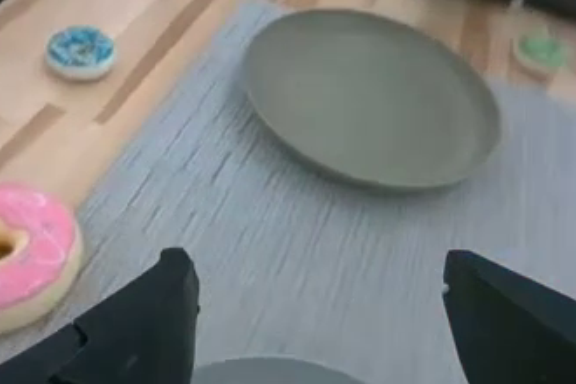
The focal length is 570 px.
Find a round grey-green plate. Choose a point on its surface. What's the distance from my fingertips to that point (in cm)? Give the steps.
Where the fingertips would meet: at (323, 271), depth ≈ 10.9 cm
Round grey-green plate: at (372, 100), depth ≈ 43.4 cm
Ahead = object depth - fingertip depth = 43.4 - 10.9 = 32.5 cm
Right of the fingertips ≈ 6.9 cm
Down from the fingertips ≈ -7.5 cm
Straight-line distance = sqrt(ahead^2 + right^2 + down^2) = sqrt(32.5^2 + 6.9^2 + (-7.5)^2) = 34.1 cm
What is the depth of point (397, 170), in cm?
38.5
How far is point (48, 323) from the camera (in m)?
0.281
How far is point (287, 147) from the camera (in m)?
0.367
